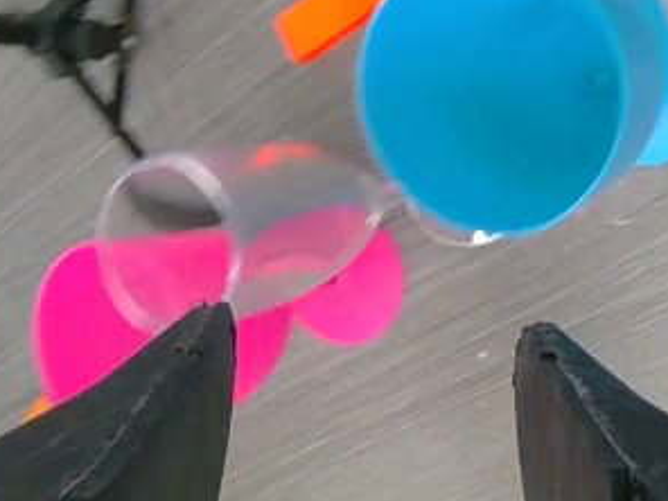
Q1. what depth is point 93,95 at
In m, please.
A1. around 0.52 m

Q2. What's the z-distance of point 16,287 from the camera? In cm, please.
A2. around 65 cm

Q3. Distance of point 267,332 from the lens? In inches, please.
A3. around 16 in

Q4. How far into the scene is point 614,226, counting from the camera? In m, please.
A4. around 0.43 m

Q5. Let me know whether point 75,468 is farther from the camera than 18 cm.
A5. no

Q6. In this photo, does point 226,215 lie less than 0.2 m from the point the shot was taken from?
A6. no

